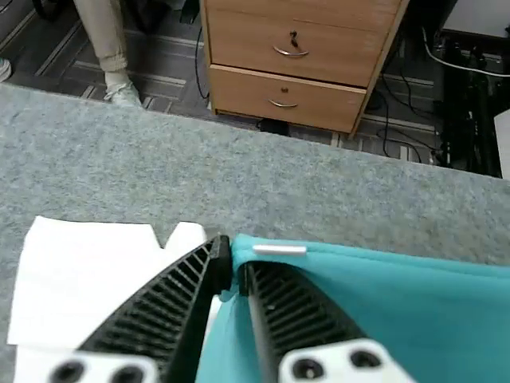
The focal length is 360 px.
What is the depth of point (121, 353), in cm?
7.9
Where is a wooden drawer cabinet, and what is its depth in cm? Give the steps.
Position in the image: (295, 65)
Edge pixels: (207, 67), (382, 67)
Apparent size = 382 - 207 = 175 px
True size ≈ 54.3 cm
Distance from the camera = focal length · true size / apparent size = 360 · 54.3 / 175 = 111.7 cm
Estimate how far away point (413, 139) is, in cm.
135.4
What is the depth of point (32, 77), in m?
1.576
